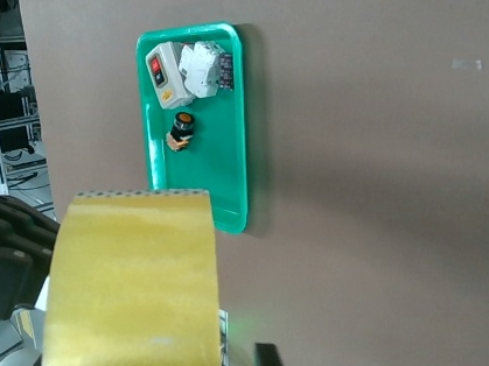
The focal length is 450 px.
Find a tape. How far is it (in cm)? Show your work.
Position in the image: (131, 361)
Edges: (46, 333), (218, 333)
Size in the image = 218 - 46 = 172 px
Actual size ≈ 4.6 cm
Depth = focal length · actual size / size in the image = 450 · 4.6 / 172 = 12.0 cm
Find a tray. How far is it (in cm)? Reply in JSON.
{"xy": [211, 163], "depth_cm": 78.4}
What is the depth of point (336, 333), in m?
0.683
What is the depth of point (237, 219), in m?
0.759
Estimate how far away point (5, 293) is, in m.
0.180
